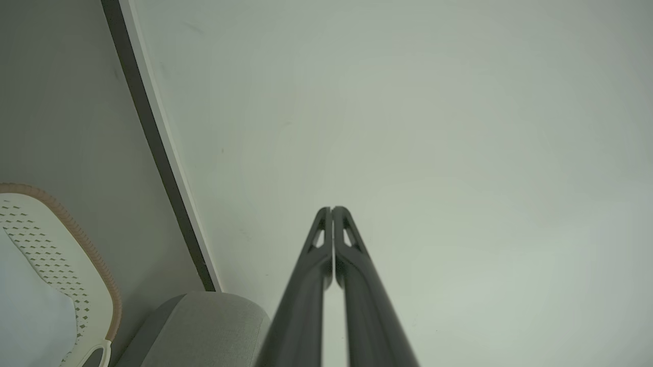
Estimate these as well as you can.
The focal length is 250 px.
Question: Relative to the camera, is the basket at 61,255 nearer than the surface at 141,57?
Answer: yes

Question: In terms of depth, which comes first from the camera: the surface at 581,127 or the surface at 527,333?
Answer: surface at 581,127

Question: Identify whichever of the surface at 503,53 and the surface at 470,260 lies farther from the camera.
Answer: surface at 470,260

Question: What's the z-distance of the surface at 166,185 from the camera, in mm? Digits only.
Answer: 718

